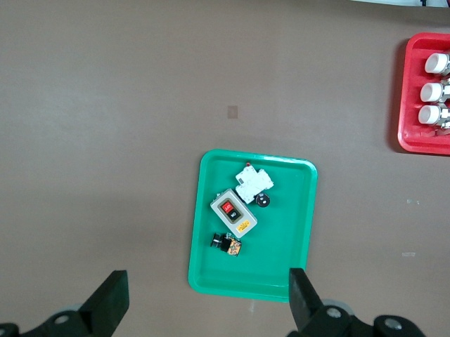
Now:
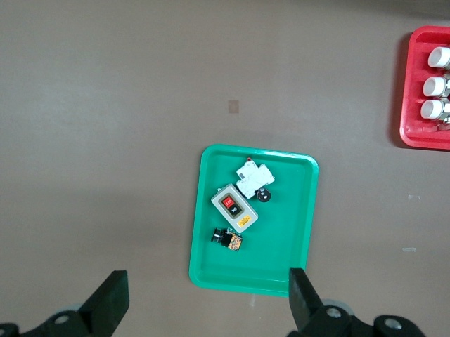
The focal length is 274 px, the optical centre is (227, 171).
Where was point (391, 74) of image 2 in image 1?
[388, 79]
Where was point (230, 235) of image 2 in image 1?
[229, 240]
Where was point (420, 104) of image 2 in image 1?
[417, 109]
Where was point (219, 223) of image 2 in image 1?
[218, 228]
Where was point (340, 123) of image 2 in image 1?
[339, 128]
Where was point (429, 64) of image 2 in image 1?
[426, 70]
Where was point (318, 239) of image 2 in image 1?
[318, 244]
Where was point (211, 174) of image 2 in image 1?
[211, 179]
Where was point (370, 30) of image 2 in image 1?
[367, 36]
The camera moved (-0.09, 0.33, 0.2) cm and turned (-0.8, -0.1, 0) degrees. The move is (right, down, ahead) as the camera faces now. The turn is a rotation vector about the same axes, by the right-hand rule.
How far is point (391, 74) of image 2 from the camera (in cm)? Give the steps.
Match in image 1: (388, 79)
Lens distortion: small
With the camera's turn undone = (388, 79) rotated by (0.8, 0.1, 0) degrees = (389, 75)
Shift in x = 389 - 391 = -2 px, too small to triangulate
Depth by eye ≈ 61.8 cm
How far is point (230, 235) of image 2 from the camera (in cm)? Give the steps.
Match in image 1: (229, 240)
Lens distortion: small
With the camera's turn undone = (229, 240) rotated by (0.8, 0.1, 0) degrees = (229, 236)
Shift in x = 229 - 230 = -1 px, too small to triangulate
Depth by eye ≈ 61.3 cm
